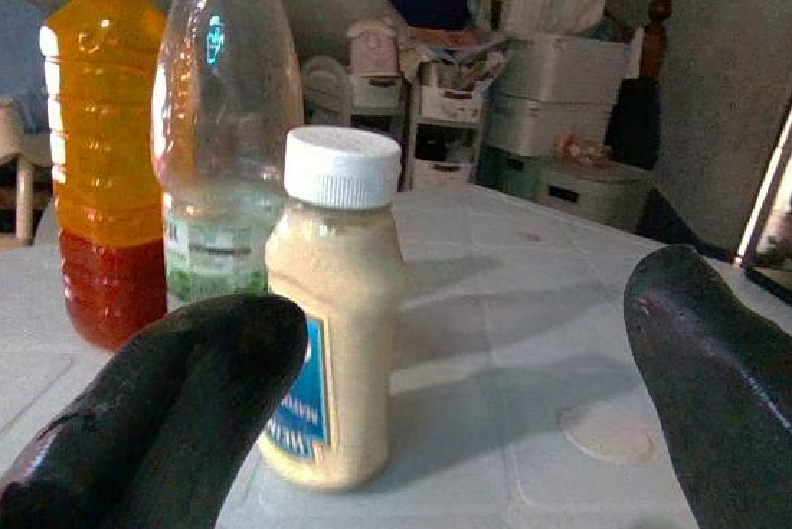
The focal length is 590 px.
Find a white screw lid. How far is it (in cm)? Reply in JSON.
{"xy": [337, 167], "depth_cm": 18.5}
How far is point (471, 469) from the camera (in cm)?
24.5
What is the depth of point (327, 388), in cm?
20.1
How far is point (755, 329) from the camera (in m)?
0.074
